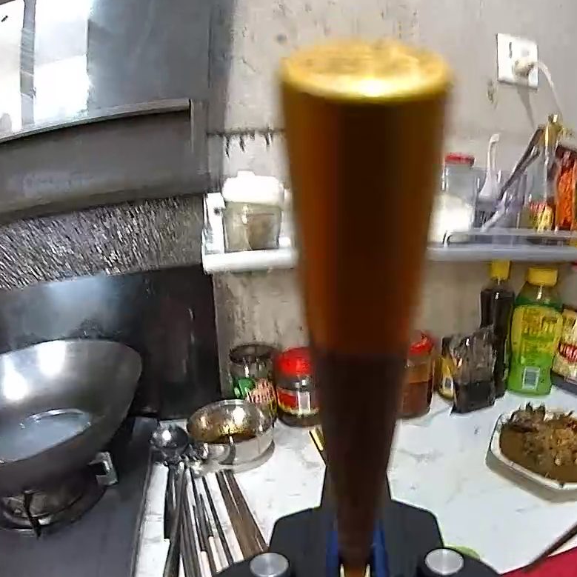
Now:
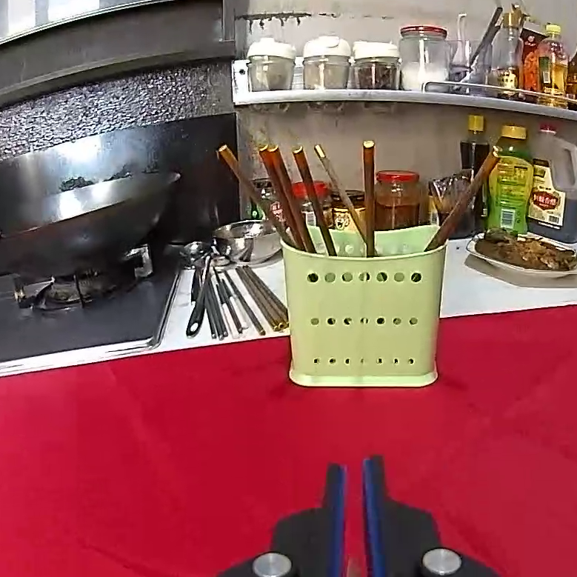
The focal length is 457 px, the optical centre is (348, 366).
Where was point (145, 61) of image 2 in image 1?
[99, 195]
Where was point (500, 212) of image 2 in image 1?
[522, 371]
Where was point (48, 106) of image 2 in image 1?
out of view
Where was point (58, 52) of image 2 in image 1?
[1, 176]
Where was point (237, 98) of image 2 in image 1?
[209, 263]
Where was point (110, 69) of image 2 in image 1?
[60, 204]
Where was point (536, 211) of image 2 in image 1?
[562, 365]
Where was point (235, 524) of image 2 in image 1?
out of view
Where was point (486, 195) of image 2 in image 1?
[507, 353]
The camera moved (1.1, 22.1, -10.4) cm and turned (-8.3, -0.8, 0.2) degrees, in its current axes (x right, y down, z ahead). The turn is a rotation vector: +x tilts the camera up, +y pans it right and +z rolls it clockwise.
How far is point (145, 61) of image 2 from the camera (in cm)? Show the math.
Match in image 1: (99, 195)
Lens distortion: too large to triangulate
Depth: about 61.4 cm
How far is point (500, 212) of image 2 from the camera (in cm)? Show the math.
Match in image 1: (522, 371)
Lens distortion: too large to triangulate
Depth: about 90.0 cm
